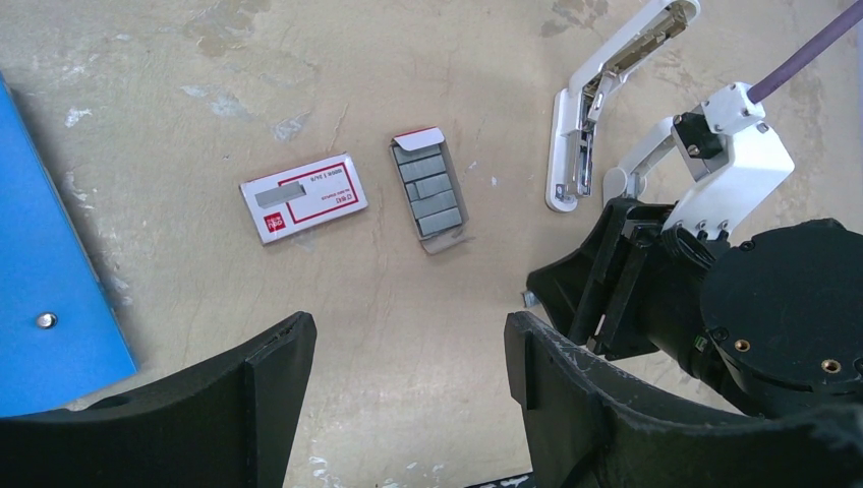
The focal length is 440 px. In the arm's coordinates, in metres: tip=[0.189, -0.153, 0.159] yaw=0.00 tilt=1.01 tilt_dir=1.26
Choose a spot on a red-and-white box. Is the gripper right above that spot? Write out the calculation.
Red-and-white box: at (306, 195)
Going straight down, the gripper lands at: (323, 308)
Offset right in the image ≈ -0.016 m
Offset up in the image ≈ 0.069 m
Image right, in the arm's axes = (cos(yaw), sin(yaw)) = (cos(0.00), sin(0.00)) = (1.000, 0.000)
Image up, in the arm's axes = (-sin(yaw), cos(yaw)) = (0.000, 1.000)
Move = offset right * image right + offset up * image up = -0.016 * (1.000, 0.000) + 0.069 * (0.000, 1.000) = (-0.016, 0.069) m
New position = tip + move = (0.189, -0.153) + (-0.016, 0.069) = (0.173, -0.084) m
Length of the move = sqrt((-0.016)^2 + 0.069^2) = 0.071 m
Lined up (within 0.02 m)? 0.071 >= 0.02, so no
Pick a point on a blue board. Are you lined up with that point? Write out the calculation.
Blue board: at (64, 360)
Going straight down, the gripper lands at: (323, 308)
Offset right in the image ≈ -0.126 m
Offset up in the image ≈ -0.023 m
Image right, in the arm's axes = (cos(yaw), sin(yaw)) = (cos(0.00), sin(0.00)) = (1.000, 0.000)
Image up, in the arm's axes = (-sin(yaw), cos(yaw)) = (0.000, 1.000)
Move = offset right * image right + offset up * image up = -0.126 * (1.000, 0.000) + (-0.023) * (0.000, 1.000) = (-0.126, -0.023) m
New position = tip + move = (0.189, -0.153) + (-0.126, -0.023) = (0.063, -0.176) m
Length of the move = sqrt((-0.126)^2 + (-0.023)^2) = 0.128 m
Lined up (within 0.02 m)? 0.128 >= 0.02, so no
